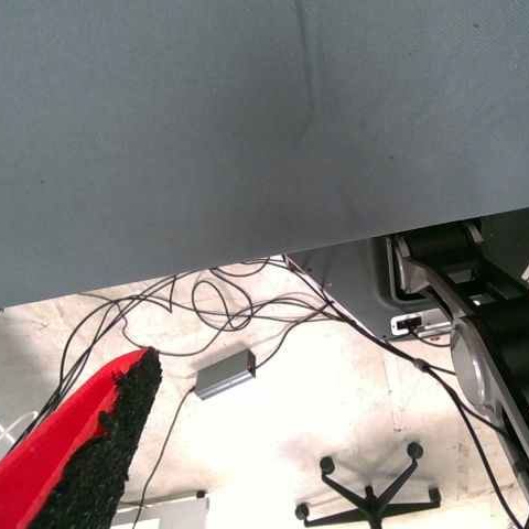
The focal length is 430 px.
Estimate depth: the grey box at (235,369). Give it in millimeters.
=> about 1414 millimeters
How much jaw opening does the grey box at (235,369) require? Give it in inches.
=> about 3.7 inches
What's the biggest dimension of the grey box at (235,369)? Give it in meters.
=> about 0.221 meters
